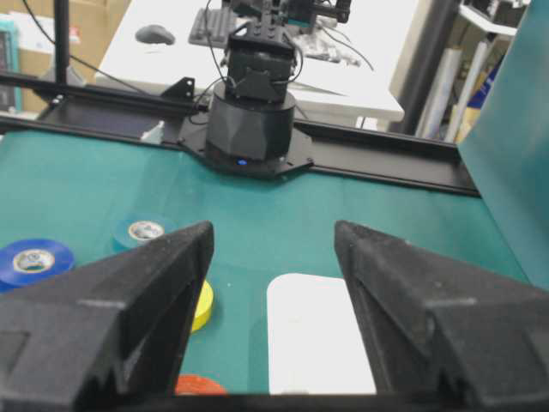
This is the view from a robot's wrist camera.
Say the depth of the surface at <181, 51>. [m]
1.357 m
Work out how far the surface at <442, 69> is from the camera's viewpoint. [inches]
109.7 in
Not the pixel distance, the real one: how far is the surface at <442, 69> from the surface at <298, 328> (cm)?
253.3 cm
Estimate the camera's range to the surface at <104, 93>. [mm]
1005 mm
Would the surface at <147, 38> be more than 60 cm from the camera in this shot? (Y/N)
Y
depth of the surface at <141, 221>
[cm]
65.7 cm
